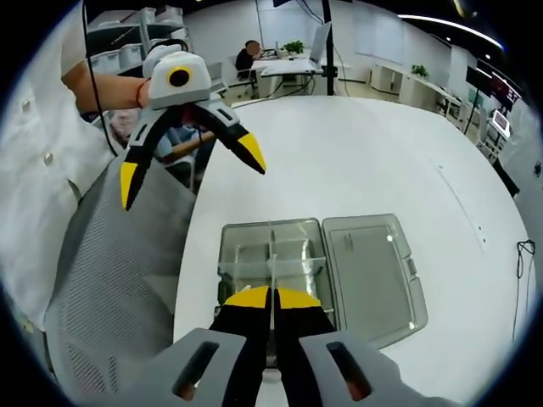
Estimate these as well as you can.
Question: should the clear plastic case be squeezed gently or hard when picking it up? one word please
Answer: gently

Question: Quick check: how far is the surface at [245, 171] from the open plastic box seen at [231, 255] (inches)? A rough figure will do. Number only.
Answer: 7

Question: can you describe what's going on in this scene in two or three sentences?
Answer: a wide-angle view shows a white table in an office or lab, with an open see-through plastic case on it. someone in a light top on the left has a second gripper with yellow tips at their hand, while another gripper reaches in from the bottom. farther back, a person sits at a desk near a green plant.

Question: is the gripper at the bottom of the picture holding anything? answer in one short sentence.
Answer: its yellow tips are closed together over the plastic case, but i can't see anything clearly held between them.

